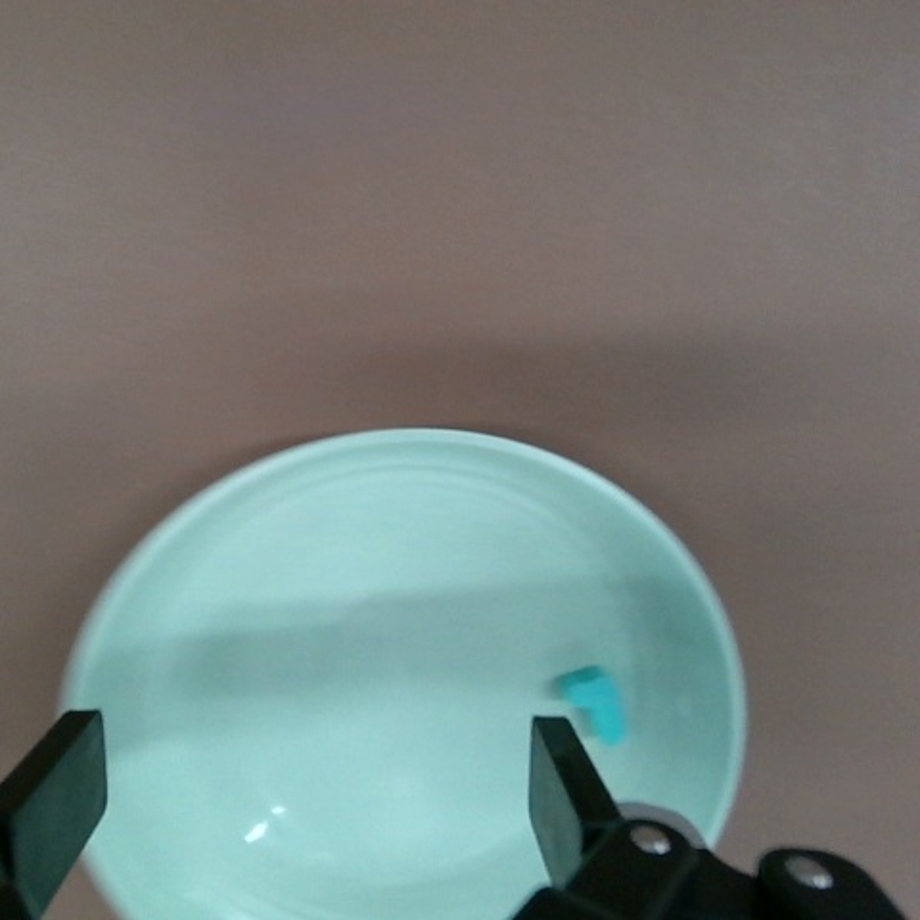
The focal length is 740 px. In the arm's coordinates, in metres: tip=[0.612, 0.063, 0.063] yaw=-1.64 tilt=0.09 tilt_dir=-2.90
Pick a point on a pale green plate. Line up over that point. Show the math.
Pale green plate: at (319, 662)
Where the gripper would land: (329, 614)
Offset right in the picture ≈ -0.004 m
Offset up in the picture ≈ -0.016 m
Picture right, in the arm's axes = (cos(yaw), sin(yaw)) = (cos(-1.64), sin(-1.64)) = (-0.069, -0.998)
Picture up, in the arm's axes = (-sin(yaw), cos(yaw)) = (0.998, -0.069)
Move = offset right * picture right + offset up * picture up = -0.004 * (-0.069, -0.998) + (-0.016) * (0.998, -0.069) = (-0.016, 0.005) m
Goal = tip + move = (0.612, 0.063) + (-0.016, 0.005) = (0.596, 0.068) m
Length of the move = sqrt((-0.016)^2 + 0.005^2) = 0.017 m
Lined up before the move (within 0.02 m)? 0.017 < 0.02, so yes
